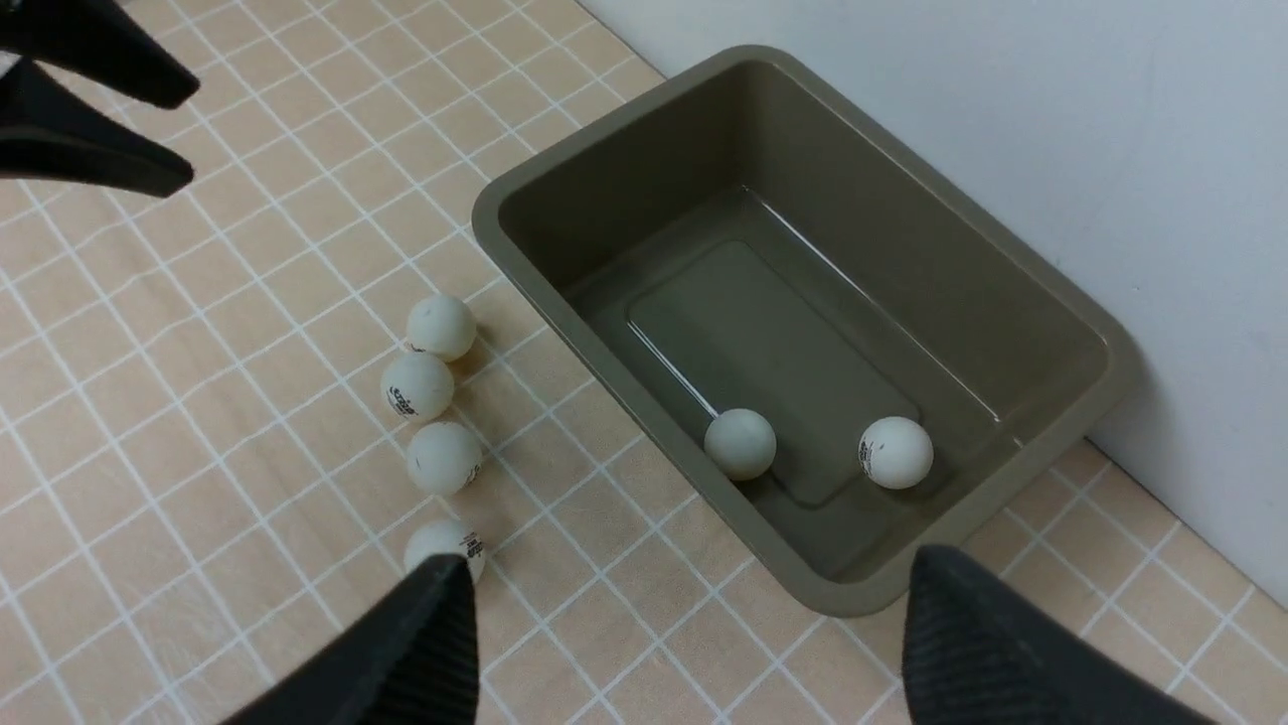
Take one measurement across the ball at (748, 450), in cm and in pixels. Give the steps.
Actual size ≈ 3.9 cm
Edge pixels: (716, 418), (767, 469)
Size in the image = √((767 − 716)² + (469 − 418)²) = 72 px
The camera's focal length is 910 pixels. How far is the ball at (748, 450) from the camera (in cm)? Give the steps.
Depth = focal length × actual size / size in the image = 910 × 3.9 / 72 = 49.3 cm
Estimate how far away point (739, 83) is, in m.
0.564
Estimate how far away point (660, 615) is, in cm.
47.9
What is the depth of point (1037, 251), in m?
0.497
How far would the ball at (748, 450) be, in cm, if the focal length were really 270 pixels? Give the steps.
Depth = focal length × actual size / size in the image = 270 × 3.9 / 72 = 14.6 cm
